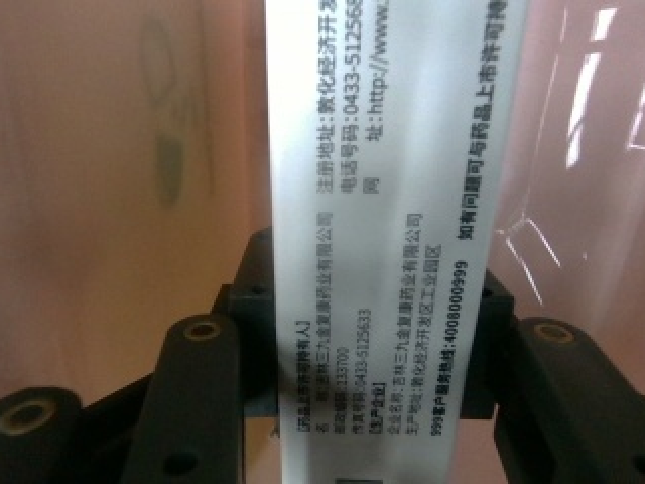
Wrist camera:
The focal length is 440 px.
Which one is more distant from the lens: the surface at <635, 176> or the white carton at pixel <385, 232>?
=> the surface at <635, 176>
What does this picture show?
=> A black robot gripper is holding a white medicine box printed with Chinese text, with a blurry pinkish-orange background behind it.
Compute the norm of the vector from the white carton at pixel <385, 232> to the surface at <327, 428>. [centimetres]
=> roughly 3.9 cm
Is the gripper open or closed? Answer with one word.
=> Closed
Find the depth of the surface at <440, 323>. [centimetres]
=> roughly 7.2 cm
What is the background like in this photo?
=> It is a blurry pinkish-orange area with a shiny, see-through-looking part on the right.
